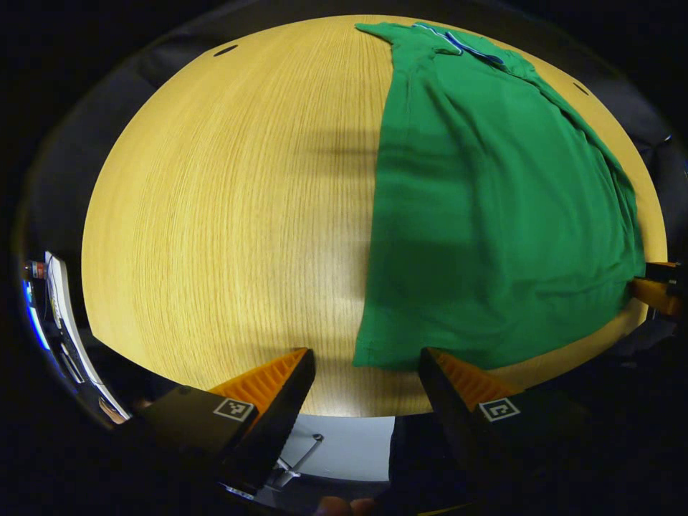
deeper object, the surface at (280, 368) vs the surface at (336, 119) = surface at (336, 119)
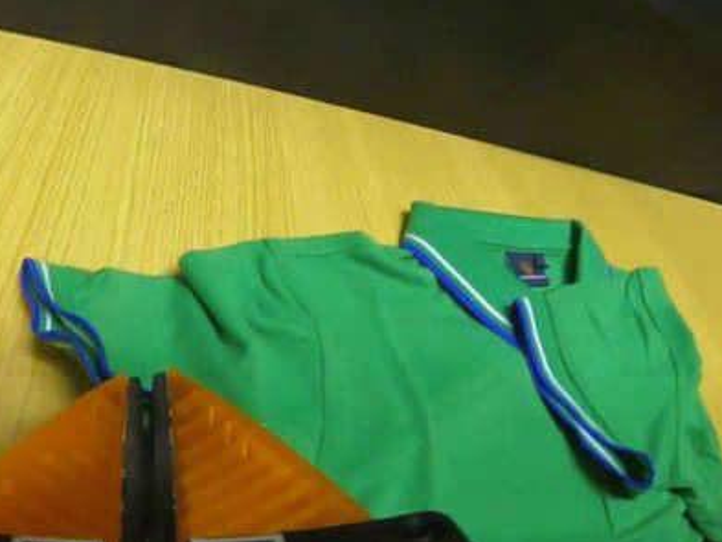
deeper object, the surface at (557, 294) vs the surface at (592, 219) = surface at (592, 219)
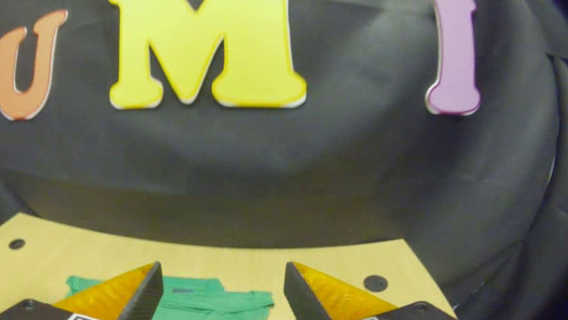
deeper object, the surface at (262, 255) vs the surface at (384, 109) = surface at (262, 255)
